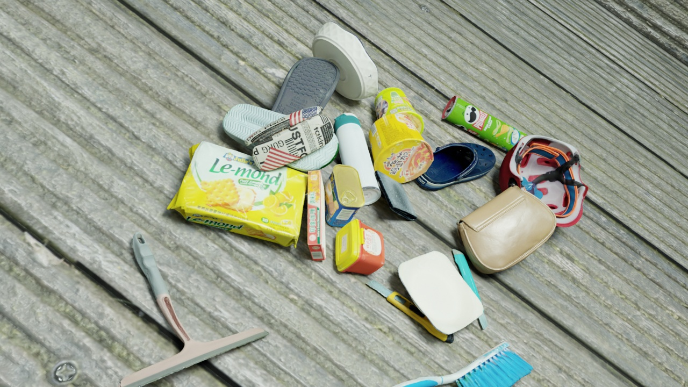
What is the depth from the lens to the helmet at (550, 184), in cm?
123.3
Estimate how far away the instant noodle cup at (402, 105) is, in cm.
121.2
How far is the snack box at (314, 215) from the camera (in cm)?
94.0
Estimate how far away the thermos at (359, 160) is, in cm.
109.7
